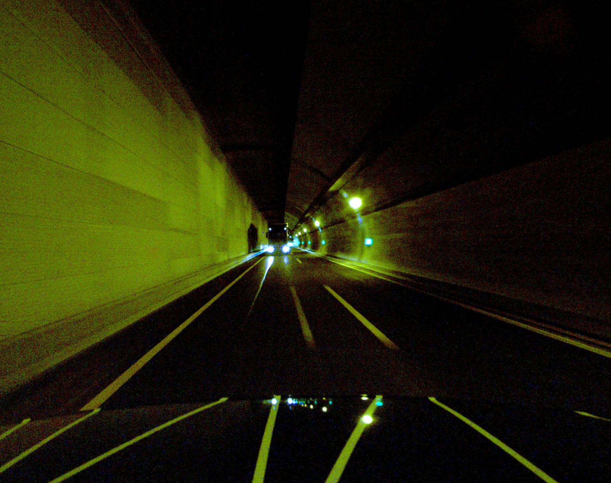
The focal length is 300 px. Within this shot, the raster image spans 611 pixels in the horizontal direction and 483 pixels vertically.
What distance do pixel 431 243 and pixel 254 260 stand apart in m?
18.8

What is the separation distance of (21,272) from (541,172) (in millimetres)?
9511

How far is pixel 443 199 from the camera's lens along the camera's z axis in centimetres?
1032

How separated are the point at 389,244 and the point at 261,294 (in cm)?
852

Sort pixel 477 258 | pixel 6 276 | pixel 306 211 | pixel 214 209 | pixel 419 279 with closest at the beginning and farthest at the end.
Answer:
pixel 6 276, pixel 477 258, pixel 419 279, pixel 214 209, pixel 306 211

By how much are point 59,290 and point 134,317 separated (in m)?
1.46

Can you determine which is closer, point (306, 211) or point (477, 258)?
point (477, 258)

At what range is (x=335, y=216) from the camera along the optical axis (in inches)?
1093

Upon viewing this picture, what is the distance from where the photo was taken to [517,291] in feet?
23.8

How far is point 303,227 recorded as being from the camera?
64.0m

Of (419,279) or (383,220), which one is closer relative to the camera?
(419,279)

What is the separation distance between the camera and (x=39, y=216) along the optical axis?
4480mm

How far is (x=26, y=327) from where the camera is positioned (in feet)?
13.5

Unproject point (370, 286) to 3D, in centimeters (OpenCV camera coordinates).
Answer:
(222, 159, 1077)

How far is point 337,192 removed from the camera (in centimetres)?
2117

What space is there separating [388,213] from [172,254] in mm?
10282

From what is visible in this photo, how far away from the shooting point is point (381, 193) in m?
15.0

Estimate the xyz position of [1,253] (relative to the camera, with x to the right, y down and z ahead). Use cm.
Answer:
(-421, 16, 377)

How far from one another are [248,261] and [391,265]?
1491 cm

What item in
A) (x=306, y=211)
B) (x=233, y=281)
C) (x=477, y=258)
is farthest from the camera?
(x=306, y=211)

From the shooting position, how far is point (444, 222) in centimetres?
1056

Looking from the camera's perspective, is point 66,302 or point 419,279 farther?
point 419,279

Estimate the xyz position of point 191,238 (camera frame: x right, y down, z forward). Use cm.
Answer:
(-501, -12, 1277)
